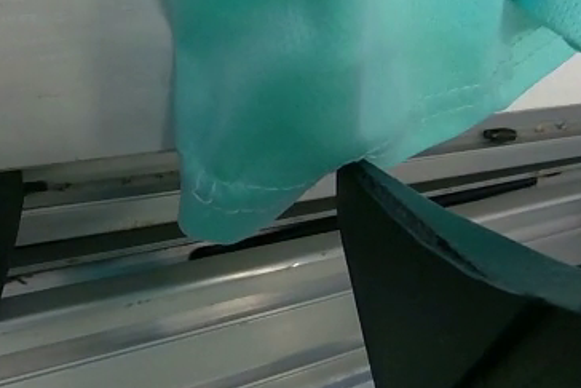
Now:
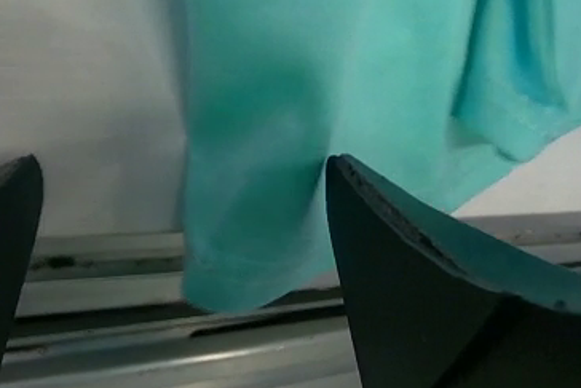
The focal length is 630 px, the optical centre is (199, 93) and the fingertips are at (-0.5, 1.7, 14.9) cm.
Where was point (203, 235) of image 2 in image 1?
[199, 162]
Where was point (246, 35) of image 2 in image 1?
out of view
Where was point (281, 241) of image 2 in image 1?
[293, 162]
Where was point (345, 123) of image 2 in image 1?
[371, 14]
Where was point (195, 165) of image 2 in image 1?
[184, 78]
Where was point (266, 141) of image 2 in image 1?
[268, 46]
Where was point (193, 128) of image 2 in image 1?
[179, 33]
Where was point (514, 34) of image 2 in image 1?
out of view
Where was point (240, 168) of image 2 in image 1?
[238, 81]
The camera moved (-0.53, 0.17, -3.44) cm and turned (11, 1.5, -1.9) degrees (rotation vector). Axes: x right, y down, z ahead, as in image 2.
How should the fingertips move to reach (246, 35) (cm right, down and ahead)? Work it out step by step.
Same point in image 1: out of view, so can't triangulate
Depth by eye ≈ 14.5 cm
Right of the camera = (x - centre x) · depth / focal length = (246 - 199) · 14.5 / 630 = 1.1 cm
Down from the camera = (y - centre y) · depth / focal length = (35 - 93) · 14.5 / 630 = -1.3 cm
Offset = (right, down, depth) - fingertips = (1.1, -1.3, 14.5) - (-0.5, 1.7, 14.9) = (1.6, -3.0, -0.4) cm
Between the fingers? no
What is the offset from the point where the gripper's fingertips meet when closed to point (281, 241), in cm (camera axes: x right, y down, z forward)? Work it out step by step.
Same point in image 1: (293, 162)
Lens distortion: small
Corrected for the turn = (293, 162) rotated by (-11, -1.5, 1.9) degrees = (275, 291)
Disparity in y = 291 - 241 = 50 px
Pixels from centre = 291 - 93 = 198 px
Depth = (focal length · move down - pixels from centre · move ahead) / disparity = (630 · 0.17 - 198 · (-3.44)) / 50 = (107.1 - (-681.12)) / 50 = 788.22 / 50 = 15.8 cm
Right of the camera = (x - centre x) · depth / focal length = (281 - 199) · 15.8 / 630 = 2.1 cm
Down from the camera = (y - centre y) · depth / focal length = (241 - 93) · 15.8 / 630 = 3.7 cm
Offset = (right, down, depth) - fingertips = (2.1, 3.7, 15.8) - (-0.5, 1.7, 14.9) = (2.6, 2.0, 0.9) cm
Between the fingers? no
